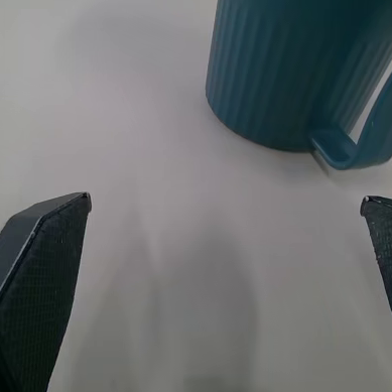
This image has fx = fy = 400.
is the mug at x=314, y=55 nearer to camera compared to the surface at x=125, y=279 no
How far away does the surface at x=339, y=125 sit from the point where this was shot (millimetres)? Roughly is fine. 183 millimeters
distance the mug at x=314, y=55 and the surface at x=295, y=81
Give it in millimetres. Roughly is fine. 13 millimeters
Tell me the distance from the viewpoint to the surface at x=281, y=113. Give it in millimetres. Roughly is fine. 174 millimeters
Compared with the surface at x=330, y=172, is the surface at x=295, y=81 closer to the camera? yes
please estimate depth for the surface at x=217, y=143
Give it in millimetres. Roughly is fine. 191 millimeters
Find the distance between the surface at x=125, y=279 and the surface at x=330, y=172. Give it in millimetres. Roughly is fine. 110 millimeters
